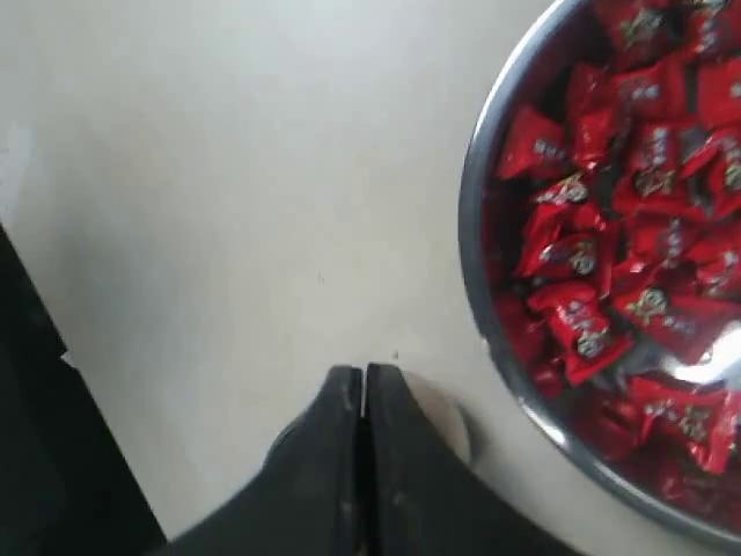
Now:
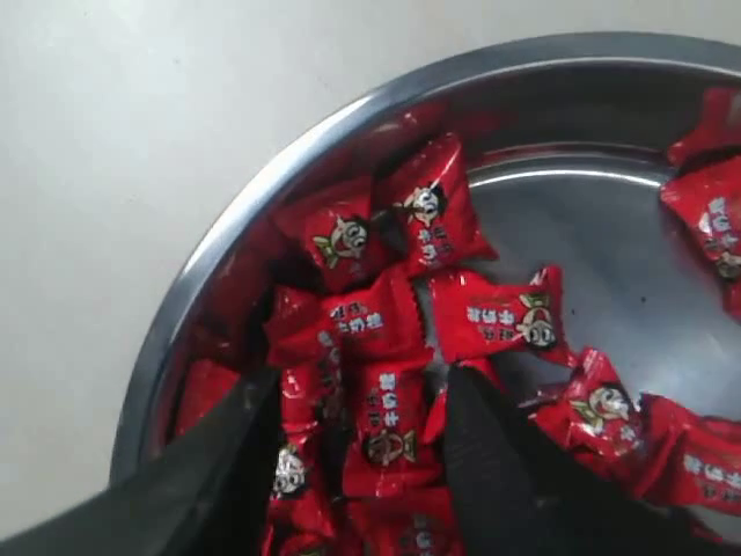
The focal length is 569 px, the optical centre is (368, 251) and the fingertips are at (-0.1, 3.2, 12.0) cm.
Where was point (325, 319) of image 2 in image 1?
[612, 89]
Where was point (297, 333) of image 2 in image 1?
[589, 97]
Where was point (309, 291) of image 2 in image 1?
[601, 68]
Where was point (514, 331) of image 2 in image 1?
out of view
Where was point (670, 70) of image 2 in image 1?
out of view
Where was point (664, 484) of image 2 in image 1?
out of view
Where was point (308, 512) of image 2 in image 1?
[587, 216]
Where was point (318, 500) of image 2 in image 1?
[595, 209]
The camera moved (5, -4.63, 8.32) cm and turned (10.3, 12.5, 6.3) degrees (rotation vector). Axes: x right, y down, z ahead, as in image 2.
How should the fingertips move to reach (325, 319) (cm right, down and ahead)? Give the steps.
Match in image 1: (612, 89)
Lens distortion: small
Corrected for the turn = (612, 89) rotated by (-10.3, -12.5, -6.3) degrees = (458, 185)
Shift in y = 185 - 319 = -134 px
Pixels from centre = 185 - 251 = -66 px
Depth = (focal length * move down - pixels from centre * move ahead) / shift = (569 * (-4.63) - (-66) * 8.32) / (-134) = (-2634.47 - (-549.12)) / (-134) = -2085.35 / (-134) = 15.6 cm
Right of the camera = (x - centre x) * depth / focal length = (325 - 368) * 15.6 / 569 = -1.2 cm
Down from the camera = (y - centre y) * depth / focal length = (319 - 251) * 15.6 / 569 = 1.9 cm
From the fingertips = (right, down, depth) - fingertips = (-1.2, 1.9, 15.6) - (-0.1, 3.2, 12.0) = (-1.1, -1.3, 3.6) cm
Between the fingers? no
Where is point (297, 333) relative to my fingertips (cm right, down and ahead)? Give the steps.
Match in image 1: (589, 97)
Lens distortion: small
Corrected for the turn = (589, 97) rotated by (-10.3, -12.5, -6.3) degrees = (440, 194)
Shift in x = 440 - 297 = 143 px
Pixels from centre = 440 - 368 = 72 px
Depth = (focal length * move right - pixels from centre * move ahead) / shift = (569 * 5 - 72 * 8.32) / 143 = (2845 - 599.04) / 143 = 2245.96 / 143 = 15.7 cm
Right of the camera = (x - centre x) * depth / focal length = (297 - 368) * 15.7 / 569 = -2.0 cm
Down from the camera = (y - centre y) * depth / focal length = (333 - 251) * 15.7 / 569 = 2.3 cm
From the fingertips = (right, down, depth) - fingertips = (-2.0, 2.3, 15.7) - (-0.1, 3.2, 12.0) = (-1.9, -0.9, 3.7) cm
Between the fingers? no
